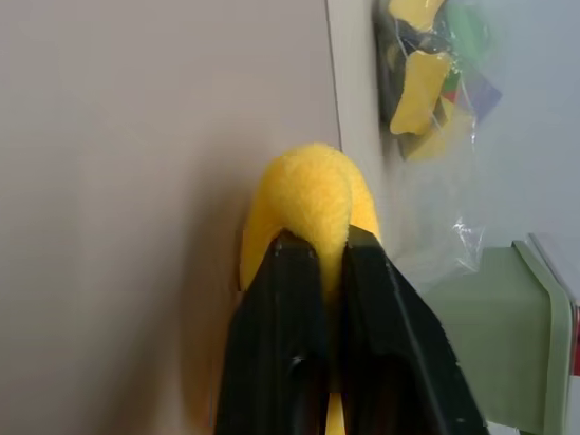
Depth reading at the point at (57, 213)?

About 7.0 cm from the camera.

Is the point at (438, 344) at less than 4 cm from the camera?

no

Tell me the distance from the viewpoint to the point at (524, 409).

Depth: 36.1 cm.

